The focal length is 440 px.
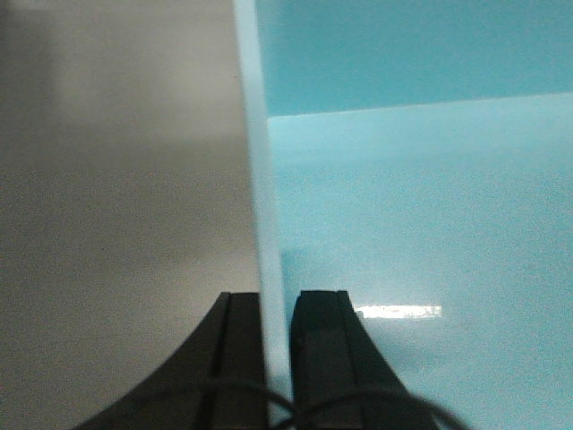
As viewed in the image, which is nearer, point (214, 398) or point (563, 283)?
point (214, 398)

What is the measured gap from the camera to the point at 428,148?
0.196 metres

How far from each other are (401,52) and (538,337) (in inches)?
4.95

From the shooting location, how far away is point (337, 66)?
16.6 centimetres

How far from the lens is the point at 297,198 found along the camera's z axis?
19.1 centimetres

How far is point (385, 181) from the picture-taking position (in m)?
0.191

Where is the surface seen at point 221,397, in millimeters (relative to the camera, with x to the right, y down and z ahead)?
(-9, 33, 72)

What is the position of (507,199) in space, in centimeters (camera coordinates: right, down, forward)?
(10.1, 0.2, 19.4)

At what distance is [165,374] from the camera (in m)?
0.077

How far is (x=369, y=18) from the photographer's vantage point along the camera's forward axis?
14.2 cm

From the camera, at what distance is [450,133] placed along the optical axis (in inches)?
7.83

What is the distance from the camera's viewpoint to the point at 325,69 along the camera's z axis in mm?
167

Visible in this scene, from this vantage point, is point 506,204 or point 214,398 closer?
point 214,398

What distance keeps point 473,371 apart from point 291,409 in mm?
135

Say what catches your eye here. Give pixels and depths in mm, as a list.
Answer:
- light-blue plastic bin [411,224]: 188 mm

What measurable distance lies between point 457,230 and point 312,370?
0.437ft

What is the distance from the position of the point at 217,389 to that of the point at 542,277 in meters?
0.167
